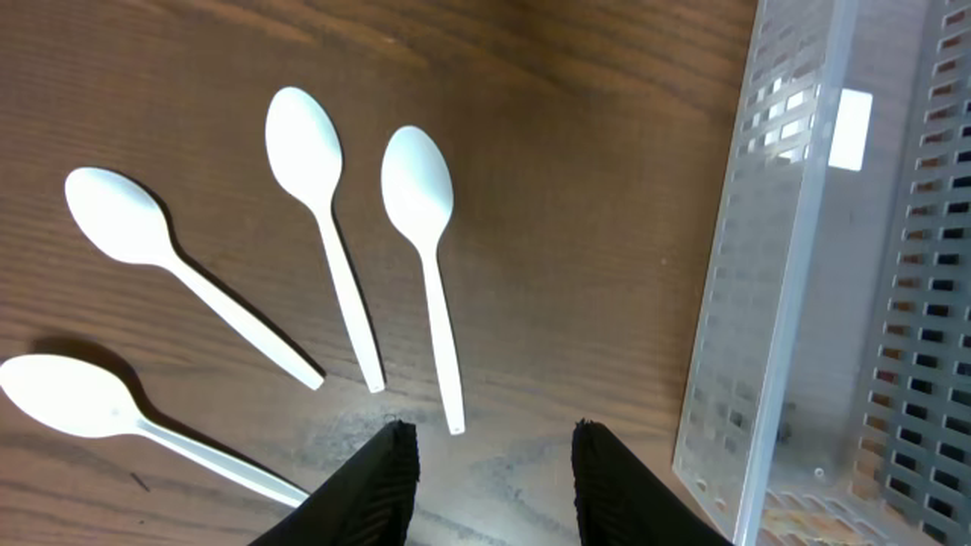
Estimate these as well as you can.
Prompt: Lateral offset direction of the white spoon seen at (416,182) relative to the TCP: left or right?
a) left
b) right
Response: a

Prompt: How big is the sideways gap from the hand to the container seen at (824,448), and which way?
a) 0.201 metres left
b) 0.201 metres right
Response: b

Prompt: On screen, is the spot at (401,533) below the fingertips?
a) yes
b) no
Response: a

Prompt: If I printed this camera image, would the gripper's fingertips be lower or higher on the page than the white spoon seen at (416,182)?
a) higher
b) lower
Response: b

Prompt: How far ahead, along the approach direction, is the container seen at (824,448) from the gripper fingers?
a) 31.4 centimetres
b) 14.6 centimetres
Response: b

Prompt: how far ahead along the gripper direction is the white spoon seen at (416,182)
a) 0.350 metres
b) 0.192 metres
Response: b

